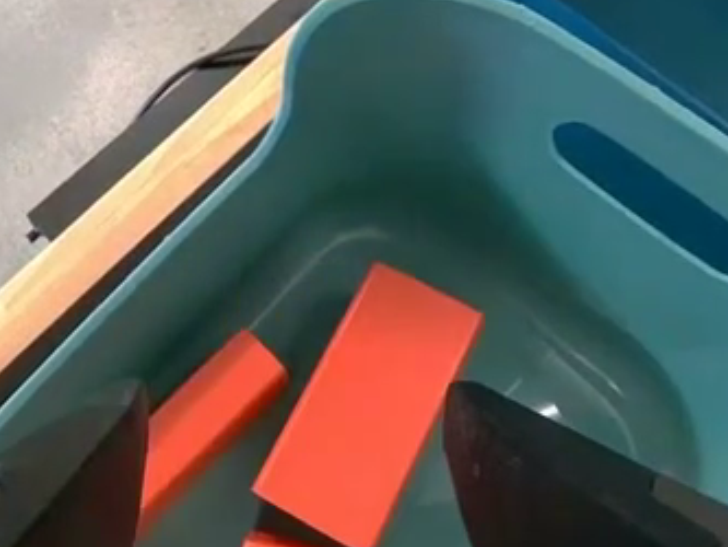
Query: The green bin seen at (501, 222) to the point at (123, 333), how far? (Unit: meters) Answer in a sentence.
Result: It comes to 0.097 m.
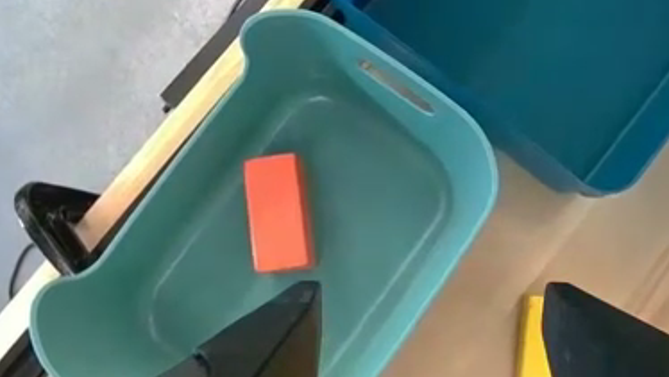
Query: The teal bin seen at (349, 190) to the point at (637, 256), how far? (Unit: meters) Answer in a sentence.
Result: It comes to 0.165 m.
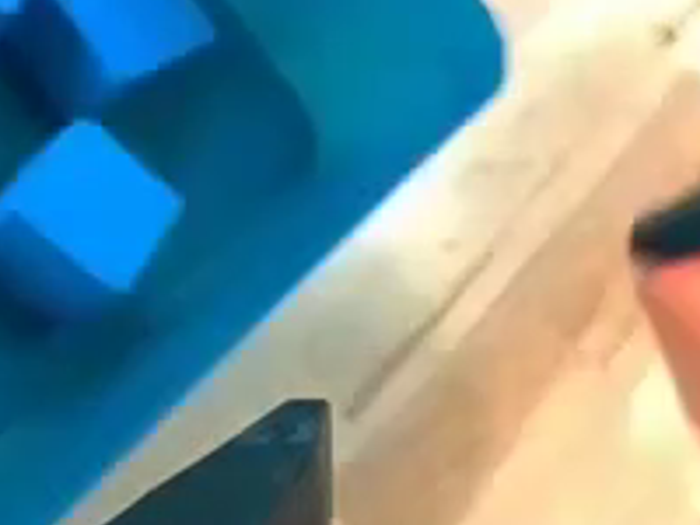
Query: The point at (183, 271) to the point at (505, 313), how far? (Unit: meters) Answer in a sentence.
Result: It comes to 0.120 m.
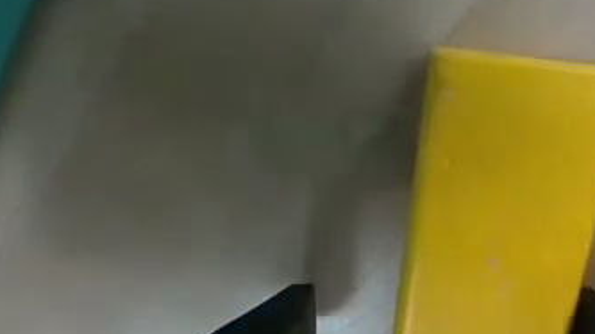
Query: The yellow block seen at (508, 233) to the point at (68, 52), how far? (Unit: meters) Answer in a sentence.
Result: It comes to 0.080 m.
